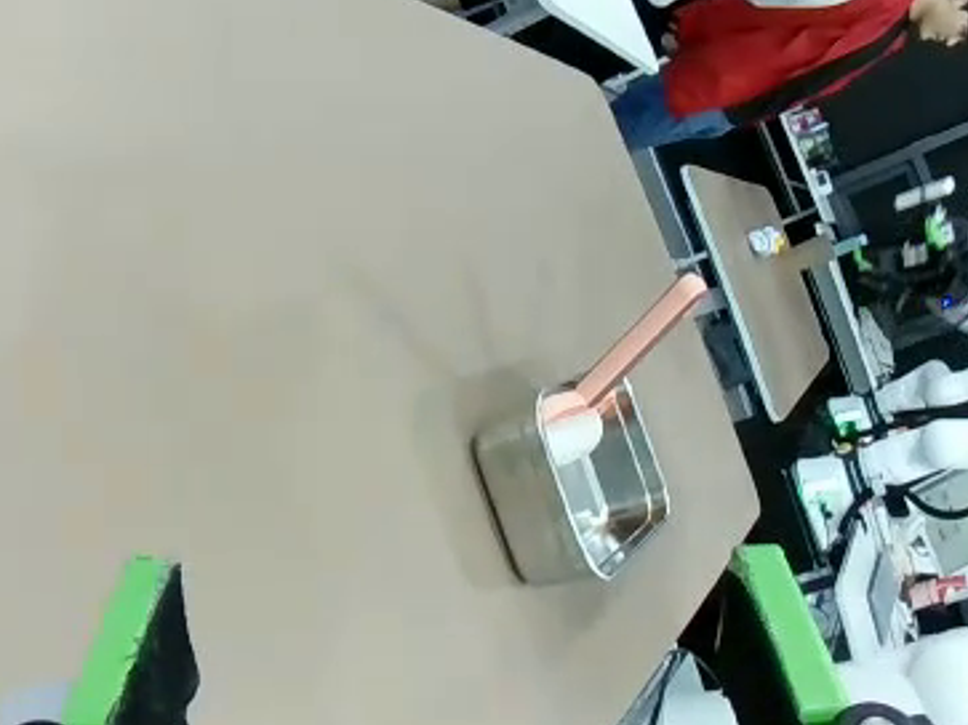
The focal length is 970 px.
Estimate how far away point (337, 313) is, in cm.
53.5
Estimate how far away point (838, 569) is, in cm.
202.7
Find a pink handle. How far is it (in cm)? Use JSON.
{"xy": [678, 299], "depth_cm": 60.1}
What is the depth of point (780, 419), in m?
2.03
